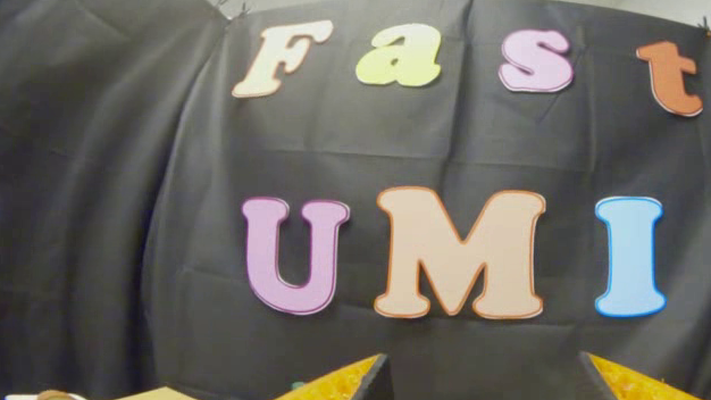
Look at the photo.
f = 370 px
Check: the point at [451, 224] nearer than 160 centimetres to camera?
Yep

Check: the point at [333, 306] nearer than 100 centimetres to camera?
Yep

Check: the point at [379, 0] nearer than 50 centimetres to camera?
Nope

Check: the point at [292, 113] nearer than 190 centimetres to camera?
Yep

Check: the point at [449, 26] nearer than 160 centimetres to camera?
Yep

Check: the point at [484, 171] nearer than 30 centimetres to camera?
Nope

